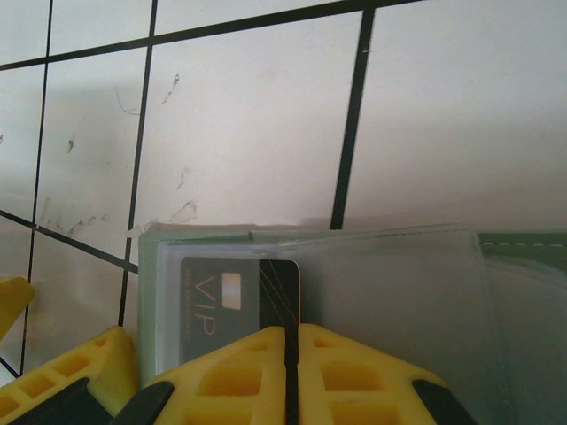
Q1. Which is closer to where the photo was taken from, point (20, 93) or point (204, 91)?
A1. Point (204, 91) is the nearer one.

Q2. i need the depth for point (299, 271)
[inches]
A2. I'd estimate 4 inches.

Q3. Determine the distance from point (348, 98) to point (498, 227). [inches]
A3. It's about 2 inches.

